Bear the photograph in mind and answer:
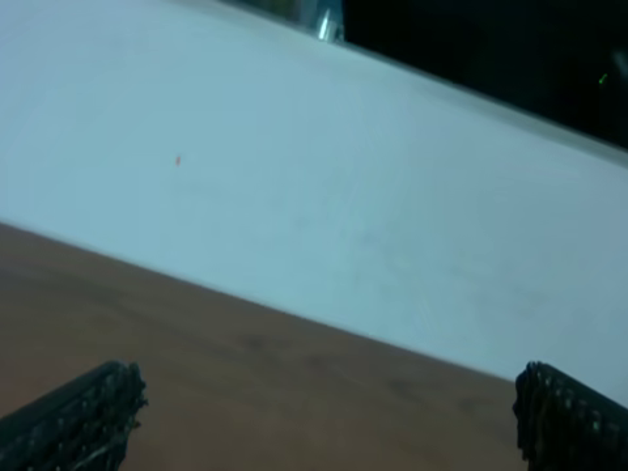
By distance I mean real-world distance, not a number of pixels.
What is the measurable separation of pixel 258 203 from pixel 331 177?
0.355ft

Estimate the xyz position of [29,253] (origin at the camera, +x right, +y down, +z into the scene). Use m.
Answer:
(-0.368, 0.023, 0.560)

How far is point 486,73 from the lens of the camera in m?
0.568

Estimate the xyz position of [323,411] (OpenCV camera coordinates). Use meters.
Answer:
(0.011, 0.191, 0.460)

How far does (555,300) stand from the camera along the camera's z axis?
62.0 cm

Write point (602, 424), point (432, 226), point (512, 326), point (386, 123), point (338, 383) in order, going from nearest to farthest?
point (602, 424), point (338, 383), point (386, 123), point (432, 226), point (512, 326)

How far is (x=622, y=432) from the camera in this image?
0.215 ft

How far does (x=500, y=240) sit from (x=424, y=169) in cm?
15.2

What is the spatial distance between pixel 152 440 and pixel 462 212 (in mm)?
458

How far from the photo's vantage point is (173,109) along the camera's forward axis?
56.3 cm

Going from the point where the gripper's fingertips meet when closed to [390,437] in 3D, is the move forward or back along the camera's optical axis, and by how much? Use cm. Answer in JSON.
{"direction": "forward", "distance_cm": 35.7}

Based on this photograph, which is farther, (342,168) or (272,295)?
(272,295)

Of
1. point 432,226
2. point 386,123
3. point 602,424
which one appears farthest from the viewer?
point 432,226

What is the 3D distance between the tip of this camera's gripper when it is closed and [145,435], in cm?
33.4

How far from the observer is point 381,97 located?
545 millimetres

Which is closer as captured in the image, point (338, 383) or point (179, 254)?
point (338, 383)

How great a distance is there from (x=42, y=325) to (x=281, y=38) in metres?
0.424

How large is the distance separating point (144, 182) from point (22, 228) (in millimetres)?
192

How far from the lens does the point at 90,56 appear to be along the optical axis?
0.547m

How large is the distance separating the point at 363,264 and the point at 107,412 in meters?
0.538

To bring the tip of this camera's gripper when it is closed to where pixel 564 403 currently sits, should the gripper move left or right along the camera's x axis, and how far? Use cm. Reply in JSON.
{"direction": "right", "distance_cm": 4.6}

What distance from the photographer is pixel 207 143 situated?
57.3cm

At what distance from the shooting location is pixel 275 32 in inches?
20.84

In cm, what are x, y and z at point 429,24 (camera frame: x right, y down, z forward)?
(15.3, -27.8, 55.1)

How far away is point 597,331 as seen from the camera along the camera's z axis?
0.633 metres

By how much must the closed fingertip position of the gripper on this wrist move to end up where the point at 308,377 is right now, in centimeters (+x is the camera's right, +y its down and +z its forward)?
(-0.9, 13.5, 41.0)
